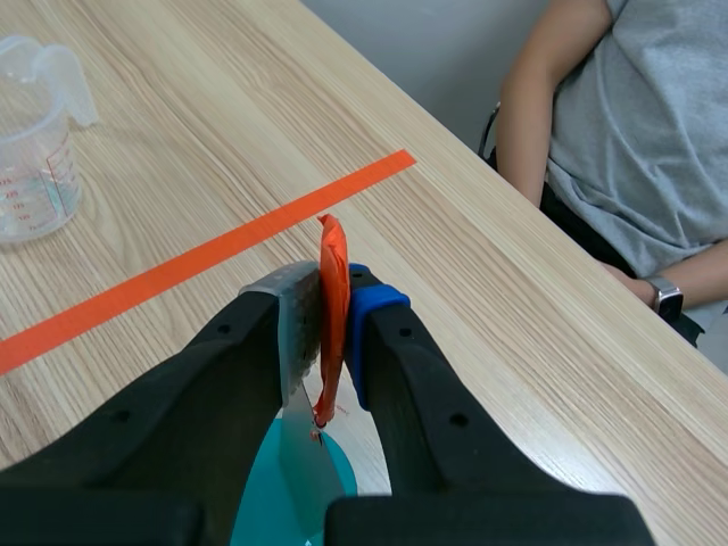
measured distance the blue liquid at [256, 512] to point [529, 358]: 213 millimetres
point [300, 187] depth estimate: 369 millimetres
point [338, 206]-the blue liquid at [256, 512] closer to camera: the blue liquid at [256, 512]
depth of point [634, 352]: 351 millimetres
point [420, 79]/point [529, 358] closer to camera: point [529, 358]
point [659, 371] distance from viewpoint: 347 millimetres
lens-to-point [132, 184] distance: 335 millimetres
